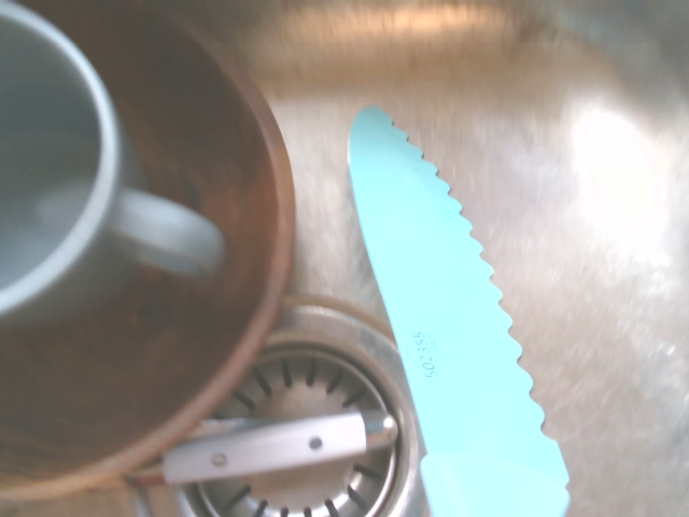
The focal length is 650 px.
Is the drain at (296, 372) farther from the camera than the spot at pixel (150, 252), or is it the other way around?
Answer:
The drain at (296, 372), by depth.
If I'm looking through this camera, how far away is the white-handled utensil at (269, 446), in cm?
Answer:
I'd estimate 24 centimeters.
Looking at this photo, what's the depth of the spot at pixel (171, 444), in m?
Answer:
I'd estimate 0.19 meters.
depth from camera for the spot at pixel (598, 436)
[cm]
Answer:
I'd estimate 24 centimeters.
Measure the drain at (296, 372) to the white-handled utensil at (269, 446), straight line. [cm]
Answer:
It comes to 3 centimeters.
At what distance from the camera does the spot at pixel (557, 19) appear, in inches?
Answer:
Close to 11 inches.
